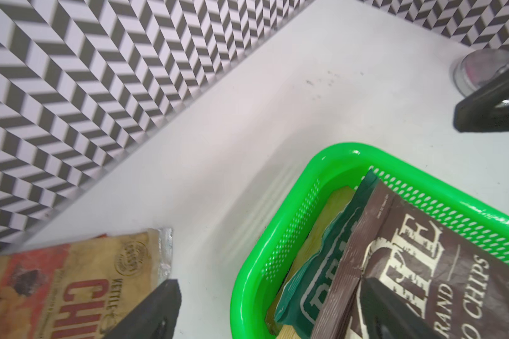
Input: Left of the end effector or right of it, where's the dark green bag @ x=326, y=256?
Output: It's right for the dark green bag @ x=326, y=256.
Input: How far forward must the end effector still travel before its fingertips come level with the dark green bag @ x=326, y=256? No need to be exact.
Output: 10 cm.
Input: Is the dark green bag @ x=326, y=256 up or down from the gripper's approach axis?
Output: It's down.
